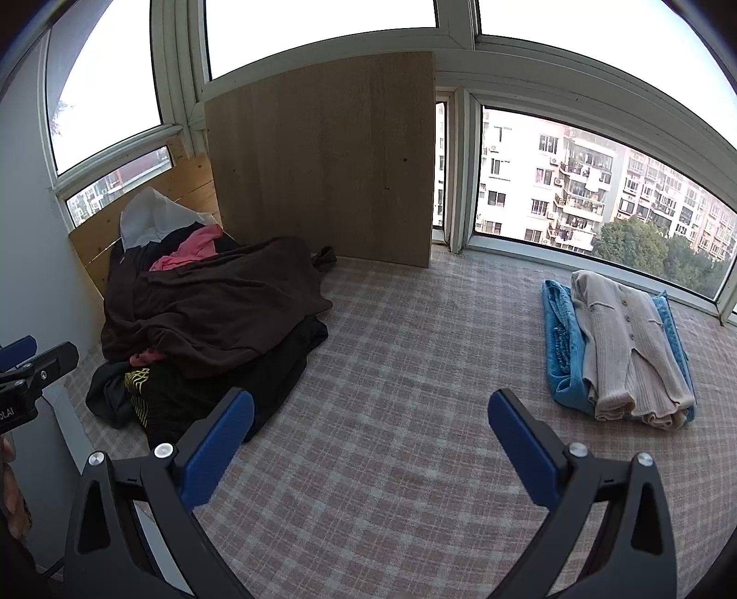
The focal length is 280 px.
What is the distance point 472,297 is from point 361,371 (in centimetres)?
23.0

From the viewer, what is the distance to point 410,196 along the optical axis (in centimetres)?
46.1

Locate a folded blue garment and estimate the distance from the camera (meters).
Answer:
(560,350), 0.336 meters

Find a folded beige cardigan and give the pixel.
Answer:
(631,350)

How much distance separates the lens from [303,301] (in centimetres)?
40.4

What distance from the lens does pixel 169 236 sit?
0.472 metres

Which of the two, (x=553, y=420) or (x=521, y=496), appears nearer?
(x=521, y=496)

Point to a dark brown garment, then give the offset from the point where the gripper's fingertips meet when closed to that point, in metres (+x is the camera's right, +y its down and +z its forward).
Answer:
(217, 309), offset (-0.205, -0.038, 0.222)

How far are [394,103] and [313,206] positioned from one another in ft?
0.834

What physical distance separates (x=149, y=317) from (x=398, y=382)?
15.75 inches

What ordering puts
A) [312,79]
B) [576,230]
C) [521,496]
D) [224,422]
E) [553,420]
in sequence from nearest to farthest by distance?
[224,422] → [521,496] → [553,420] → [312,79] → [576,230]

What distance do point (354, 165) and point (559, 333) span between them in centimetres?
43.7

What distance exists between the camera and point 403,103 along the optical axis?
36.1 cm

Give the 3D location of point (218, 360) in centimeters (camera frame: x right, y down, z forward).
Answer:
(-18.2, 6.1, 31.2)

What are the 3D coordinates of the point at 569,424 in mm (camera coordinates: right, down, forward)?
(254, 142, 270)

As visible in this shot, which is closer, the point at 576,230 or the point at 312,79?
the point at 312,79

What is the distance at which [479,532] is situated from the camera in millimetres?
200

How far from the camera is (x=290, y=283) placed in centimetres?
41.8

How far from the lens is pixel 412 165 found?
42.4cm

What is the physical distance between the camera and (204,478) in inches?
2.62
